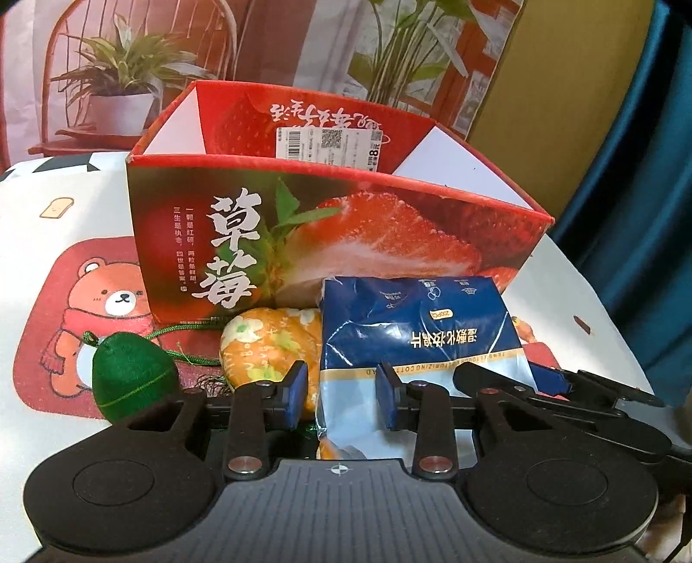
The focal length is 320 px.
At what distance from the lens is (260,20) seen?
0.39 m

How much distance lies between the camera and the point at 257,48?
42.4cm

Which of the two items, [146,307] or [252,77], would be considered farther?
[252,77]

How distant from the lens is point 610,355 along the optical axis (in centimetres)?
32.7

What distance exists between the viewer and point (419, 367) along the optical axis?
0.561ft

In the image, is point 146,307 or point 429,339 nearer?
point 429,339

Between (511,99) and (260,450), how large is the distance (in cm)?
74.7

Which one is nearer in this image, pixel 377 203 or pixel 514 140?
pixel 377 203

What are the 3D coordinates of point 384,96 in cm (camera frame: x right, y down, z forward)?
(8.4, -37.2, 53.5)

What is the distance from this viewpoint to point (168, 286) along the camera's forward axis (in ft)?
0.60

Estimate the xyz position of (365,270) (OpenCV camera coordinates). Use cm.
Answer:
(1.6, -1.4, 21.3)

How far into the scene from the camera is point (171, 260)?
0.556ft

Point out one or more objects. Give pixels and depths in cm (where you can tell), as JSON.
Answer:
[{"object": "blue curtain", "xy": [640, 173]}, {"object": "orange floral soft pouch", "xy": [264, 342], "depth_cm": 17.1}, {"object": "open red strawberry box", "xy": [329, 230], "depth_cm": 18.2}, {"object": "cord", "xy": [189, 328]}]

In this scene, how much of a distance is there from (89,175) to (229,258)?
33.1cm

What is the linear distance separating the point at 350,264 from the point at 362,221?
33 millimetres

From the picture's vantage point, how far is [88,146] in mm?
447

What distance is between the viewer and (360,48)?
45.8 cm
